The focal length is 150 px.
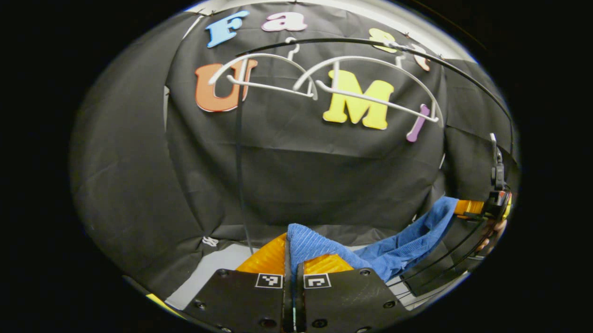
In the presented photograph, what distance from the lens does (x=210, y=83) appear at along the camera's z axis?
14.6 cm

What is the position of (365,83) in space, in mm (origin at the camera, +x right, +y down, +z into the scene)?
(312, -430, 529)

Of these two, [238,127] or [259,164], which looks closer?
[238,127]

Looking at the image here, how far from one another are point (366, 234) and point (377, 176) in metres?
0.734

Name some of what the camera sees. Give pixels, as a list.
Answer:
- black rail (371, 43)
- blue garment (395, 246)

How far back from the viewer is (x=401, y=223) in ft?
3.024

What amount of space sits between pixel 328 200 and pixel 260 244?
0.737 metres

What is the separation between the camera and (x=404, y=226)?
0.925m

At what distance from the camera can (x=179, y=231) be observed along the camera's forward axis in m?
0.667

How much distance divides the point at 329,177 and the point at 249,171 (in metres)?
0.408

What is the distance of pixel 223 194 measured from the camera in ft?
2.719

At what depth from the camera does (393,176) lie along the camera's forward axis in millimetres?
757

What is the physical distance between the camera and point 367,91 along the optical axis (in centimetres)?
54.0

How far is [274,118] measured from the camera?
0.590 m

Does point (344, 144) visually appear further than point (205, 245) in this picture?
No

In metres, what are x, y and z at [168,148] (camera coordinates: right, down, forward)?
(-0.653, -0.111, 0.556)

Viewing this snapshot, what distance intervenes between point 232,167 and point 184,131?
1.122 ft

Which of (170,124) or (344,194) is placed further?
(344,194)
